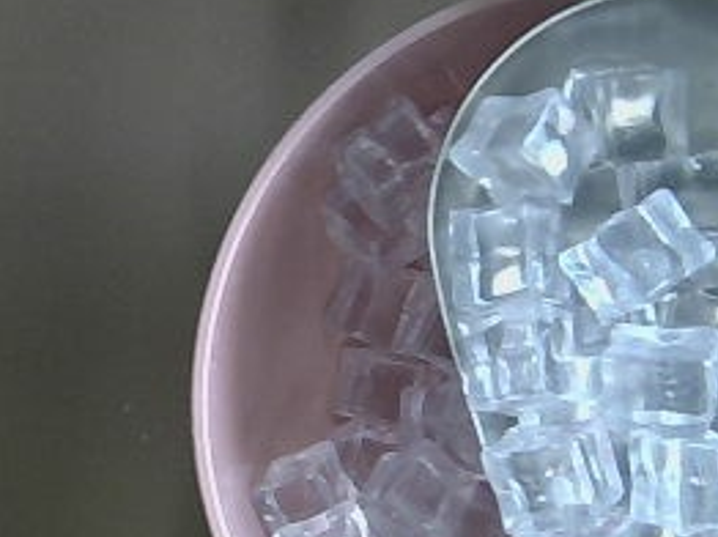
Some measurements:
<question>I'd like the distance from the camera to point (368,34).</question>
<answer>40.4 centimeters</answer>
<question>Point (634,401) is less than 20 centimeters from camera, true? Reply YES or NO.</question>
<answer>NO</answer>
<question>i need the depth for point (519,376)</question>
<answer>30.1 centimeters</answer>
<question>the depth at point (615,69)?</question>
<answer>30.7 centimeters</answer>
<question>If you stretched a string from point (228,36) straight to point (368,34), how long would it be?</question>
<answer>4.3 centimeters</answer>
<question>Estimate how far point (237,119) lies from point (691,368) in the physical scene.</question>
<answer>16.2 centimeters</answer>
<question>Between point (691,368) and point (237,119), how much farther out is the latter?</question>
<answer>9.3 centimeters</answer>
